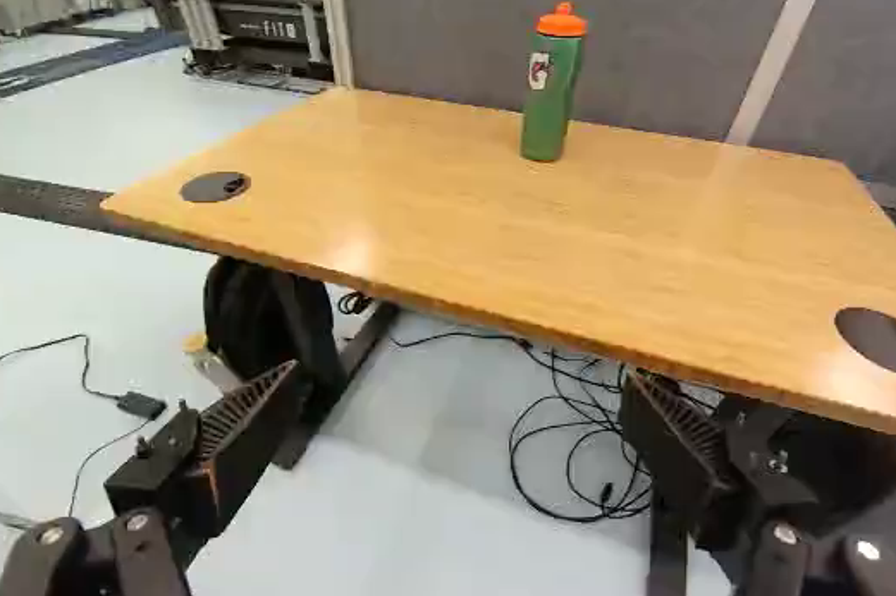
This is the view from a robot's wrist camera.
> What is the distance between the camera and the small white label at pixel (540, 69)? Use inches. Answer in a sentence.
The small white label at pixel (540, 69) lies at roughly 23.7 inches from the camera.
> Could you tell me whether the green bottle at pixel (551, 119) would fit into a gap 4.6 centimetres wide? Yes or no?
No
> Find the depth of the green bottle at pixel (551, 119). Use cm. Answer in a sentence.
Along the camera's viewing axis, the green bottle at pixel (551, 119) is 64.1 centimetres out.
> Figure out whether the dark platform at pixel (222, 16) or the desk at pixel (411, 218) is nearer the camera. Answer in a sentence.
Between the desk at pixel (411, 218) and the dark platform at pixel (222, 16), the one more in the foreground is the desk.
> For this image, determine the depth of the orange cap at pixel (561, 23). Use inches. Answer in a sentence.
The orange cap at pixel (561, 23) lies at roughly 22.2 inches from the camera.
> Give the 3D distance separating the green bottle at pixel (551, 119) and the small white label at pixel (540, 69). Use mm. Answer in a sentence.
Measured point to point, the green bottle at pixel (551, 119) and the small white label at pixel (540, 69) are 74 millimetres apart.
